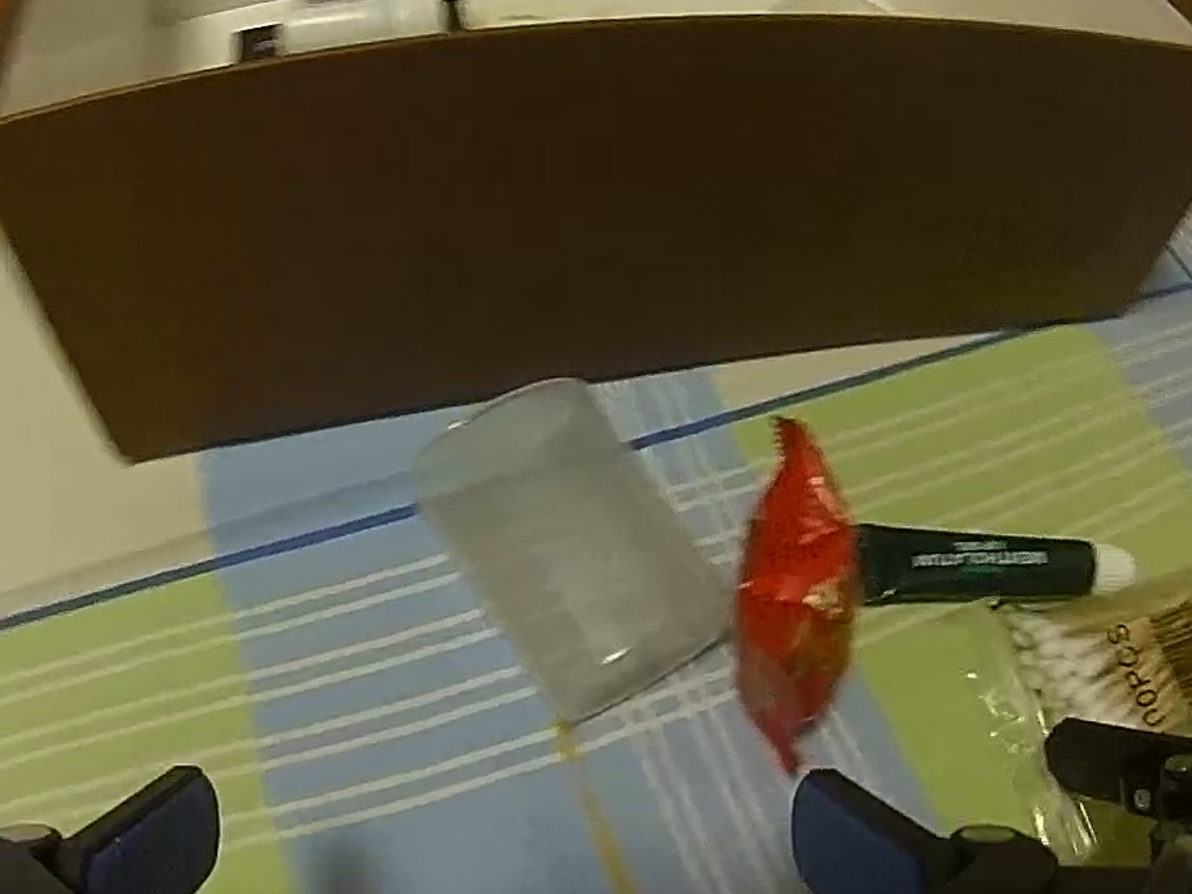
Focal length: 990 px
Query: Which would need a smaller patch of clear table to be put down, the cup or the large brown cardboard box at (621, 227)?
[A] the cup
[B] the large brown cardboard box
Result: [A]
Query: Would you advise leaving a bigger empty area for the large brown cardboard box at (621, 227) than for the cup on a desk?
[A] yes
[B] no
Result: [A]
